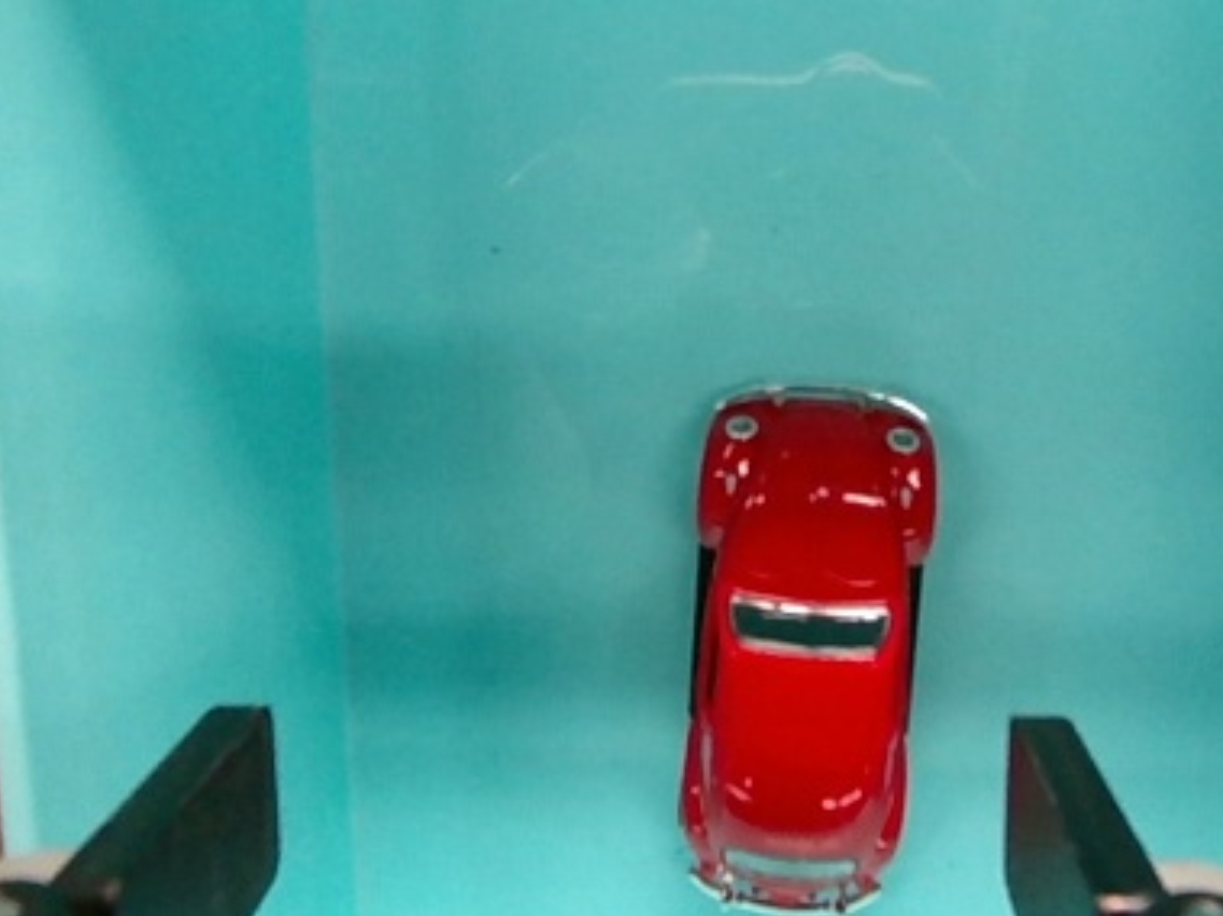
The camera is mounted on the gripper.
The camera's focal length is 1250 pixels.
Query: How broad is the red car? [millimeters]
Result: Roughly 40 mm.
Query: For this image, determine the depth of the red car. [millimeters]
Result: Roughly 225 mm.
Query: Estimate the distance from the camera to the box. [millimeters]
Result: Roughly 210 mm.
